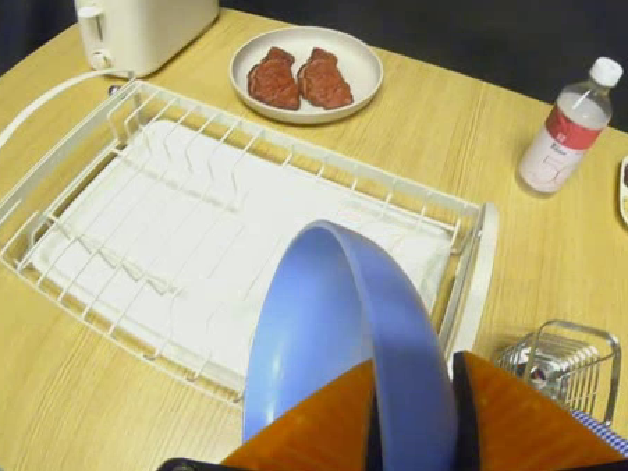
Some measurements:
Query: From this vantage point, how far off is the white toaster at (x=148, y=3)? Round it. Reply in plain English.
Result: Approximately 17 inches.
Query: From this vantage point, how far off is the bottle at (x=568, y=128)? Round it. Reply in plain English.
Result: Approximately 14 inches.
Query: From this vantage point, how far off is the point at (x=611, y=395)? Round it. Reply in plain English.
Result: Approximately 10 inches.
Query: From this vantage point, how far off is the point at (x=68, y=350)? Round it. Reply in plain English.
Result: Approximately 13 inches.
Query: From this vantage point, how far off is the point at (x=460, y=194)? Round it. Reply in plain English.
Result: Approximately 18 inches.
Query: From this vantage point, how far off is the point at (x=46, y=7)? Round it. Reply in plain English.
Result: Approximately 31 inches.
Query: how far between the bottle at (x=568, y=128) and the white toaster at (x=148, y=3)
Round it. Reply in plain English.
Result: Around 19 inches.
